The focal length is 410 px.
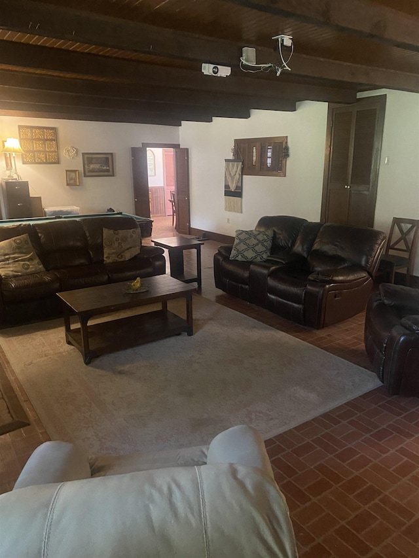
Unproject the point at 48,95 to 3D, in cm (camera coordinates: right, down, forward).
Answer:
(-222, -252, 565)

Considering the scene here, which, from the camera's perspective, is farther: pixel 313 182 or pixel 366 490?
pixel 313 182

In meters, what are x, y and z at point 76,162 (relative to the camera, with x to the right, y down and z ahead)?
(-2.84, -2.50, 8.80)

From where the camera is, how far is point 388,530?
6.13 feet

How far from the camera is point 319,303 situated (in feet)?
13.2

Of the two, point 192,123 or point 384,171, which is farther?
point 192,123

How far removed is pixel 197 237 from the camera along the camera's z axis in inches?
380

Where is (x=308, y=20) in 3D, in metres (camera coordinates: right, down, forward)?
(0.59, -1.56, 2.48)

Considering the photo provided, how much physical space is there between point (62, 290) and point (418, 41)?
3909 millimetres

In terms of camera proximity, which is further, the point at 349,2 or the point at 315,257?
the point at 315,257

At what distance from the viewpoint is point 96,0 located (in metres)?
2.53

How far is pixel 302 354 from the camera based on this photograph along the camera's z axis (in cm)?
366

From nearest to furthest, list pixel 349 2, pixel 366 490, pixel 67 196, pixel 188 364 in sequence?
pixel 366 490, pixel 349 2, pixel 188 364, pixel 67 196

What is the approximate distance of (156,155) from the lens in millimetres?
12516

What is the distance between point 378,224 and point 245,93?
8.58 ft

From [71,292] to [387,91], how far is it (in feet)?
15.6

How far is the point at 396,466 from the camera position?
2277 mm

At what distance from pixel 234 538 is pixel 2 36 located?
4.02 m

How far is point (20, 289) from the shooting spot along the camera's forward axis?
13.7ft

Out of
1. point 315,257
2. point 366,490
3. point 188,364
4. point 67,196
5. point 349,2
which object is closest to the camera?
point 366,490

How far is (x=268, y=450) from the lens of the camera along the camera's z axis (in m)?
2.42

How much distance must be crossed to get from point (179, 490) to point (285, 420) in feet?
6.75

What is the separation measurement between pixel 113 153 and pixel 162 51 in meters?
6.48
